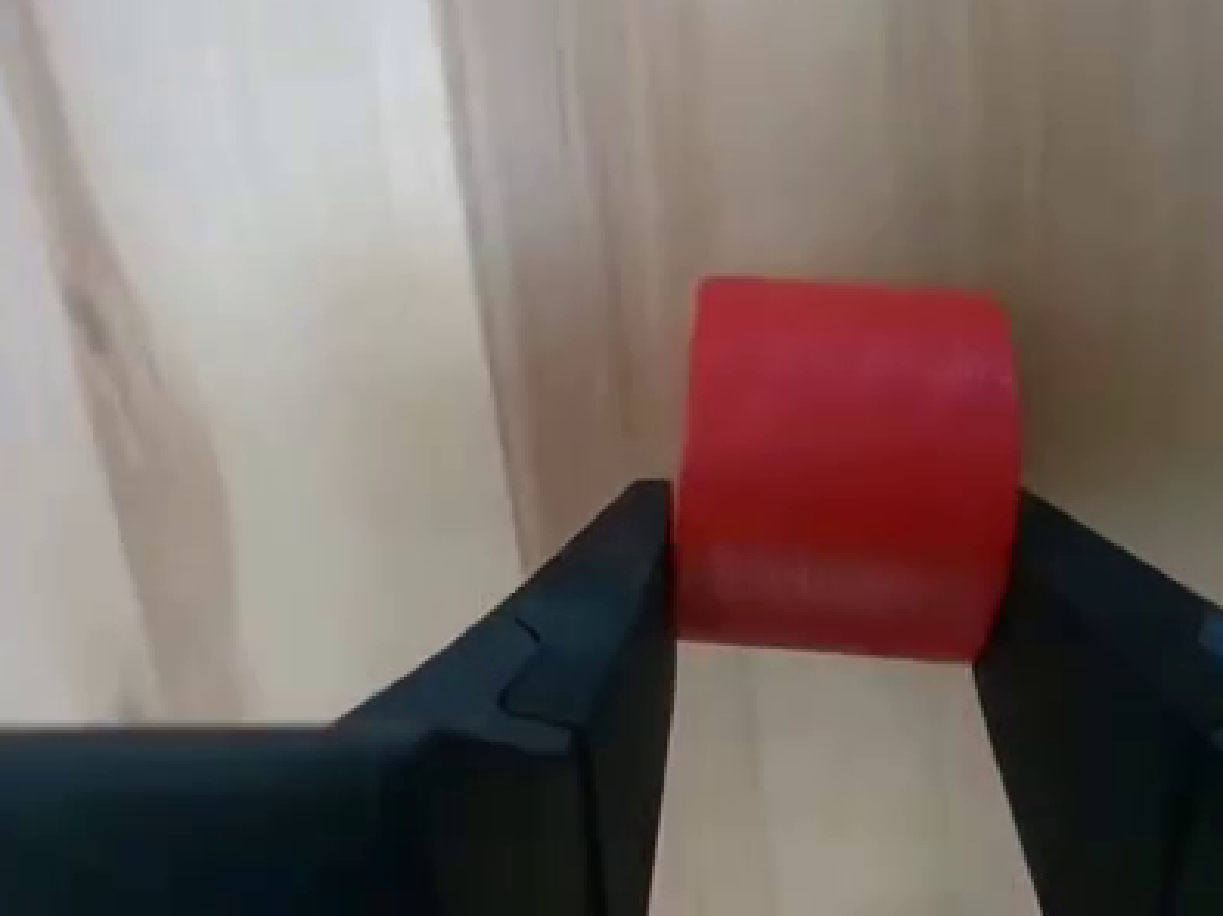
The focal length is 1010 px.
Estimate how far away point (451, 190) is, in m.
0.106
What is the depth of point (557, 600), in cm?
7.7
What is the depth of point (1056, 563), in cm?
8.3
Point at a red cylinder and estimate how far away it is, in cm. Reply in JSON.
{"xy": [855, 423], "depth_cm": 8.6}
